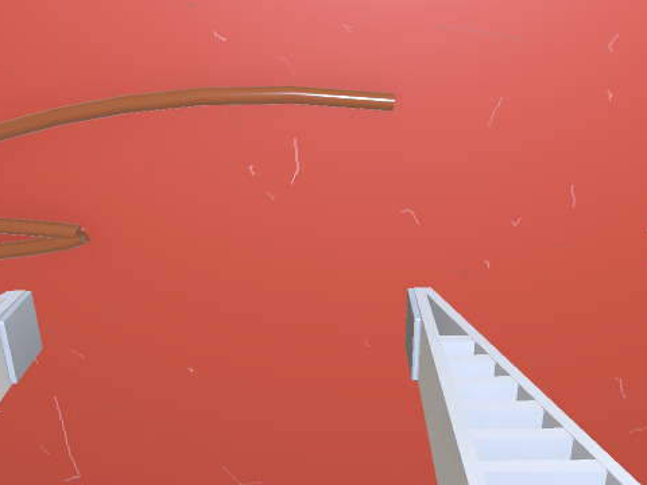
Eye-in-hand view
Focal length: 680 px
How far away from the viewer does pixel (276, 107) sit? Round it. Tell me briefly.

Pixel (276, 107) sits 0.27 m from the camera.

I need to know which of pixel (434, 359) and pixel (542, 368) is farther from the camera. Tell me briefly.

Ranking pixel (434, 359) and pixel (542, 368) by depth, the farther comes out as pixel (542, 368).

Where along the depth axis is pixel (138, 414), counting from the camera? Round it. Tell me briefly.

The range from the camera to pixel (138, 414) is 0.32 m.

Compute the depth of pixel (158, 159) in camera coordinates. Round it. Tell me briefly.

The estimated depth of pixel (158, 159) from the camera is 0.27 m.

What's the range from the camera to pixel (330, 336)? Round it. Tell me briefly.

Along the camera's viewing axis, pixel (330, 336) is 0.30 m out.

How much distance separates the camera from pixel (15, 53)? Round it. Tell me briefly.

Relative to the camera, pixel (15, 53) sits at a depth of 0.26 m.

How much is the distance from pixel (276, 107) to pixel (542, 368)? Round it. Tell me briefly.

The distance separating pixel (276, 107) and pixel (542, 368) is roughly 0.17 m.

